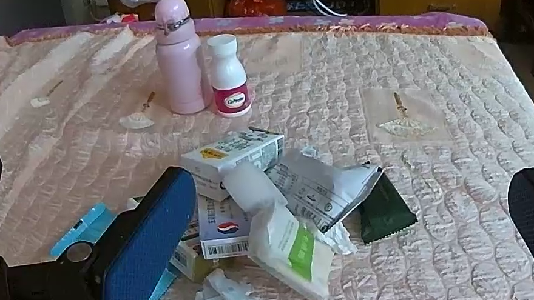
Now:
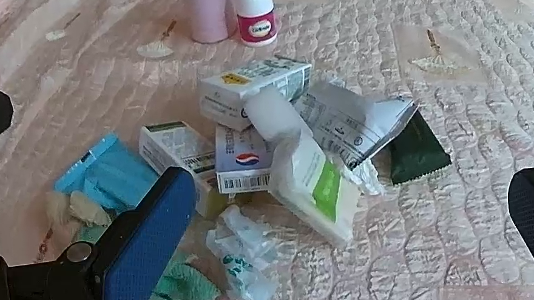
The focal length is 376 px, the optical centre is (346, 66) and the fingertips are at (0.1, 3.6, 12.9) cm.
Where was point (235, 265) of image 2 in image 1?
out of view
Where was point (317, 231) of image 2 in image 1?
[295, 289]
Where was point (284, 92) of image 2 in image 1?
[259, 163]
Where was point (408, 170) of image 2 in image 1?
[377, 230]
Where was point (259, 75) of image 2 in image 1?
[235, 149]
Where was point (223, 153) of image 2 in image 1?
[205, 222]
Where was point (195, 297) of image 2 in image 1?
out of view
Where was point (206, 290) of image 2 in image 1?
out of view
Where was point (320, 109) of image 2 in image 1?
[293, 178]
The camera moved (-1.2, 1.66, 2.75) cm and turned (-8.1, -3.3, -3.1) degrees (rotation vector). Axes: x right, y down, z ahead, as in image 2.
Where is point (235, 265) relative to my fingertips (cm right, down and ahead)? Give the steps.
Match in image 1: out of view, so can't triangulate
Depth by eye ~ 20.2 cm
Right of the camera ~ -6.9 cm
Down from the camera ~ 12.4 cm
From the fingertips = (right, down, depth) - fingertips = (-6.9, 12.4, 20.2) - (0.1, 3.6, 12.9) = (-7.0, 8.8, 7.3) cm
Between the fingers? no
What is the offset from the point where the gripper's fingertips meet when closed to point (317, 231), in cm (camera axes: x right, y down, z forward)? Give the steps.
Match in image 1: (295, 289)
Lens distortion: too large to triangulate
Depth by eye ~ 24.4 cm
Right of the camera ~ -2.0 cm
Down from the camera ~ 11.6 cm
From the fingertips = (right, down, depth) - fingertips = (-2.0, 11.6, 24.4) - (0.1, 3.6, 12.9) = (-2.1, 8.0, 11.5) cm
Between the fingers? no
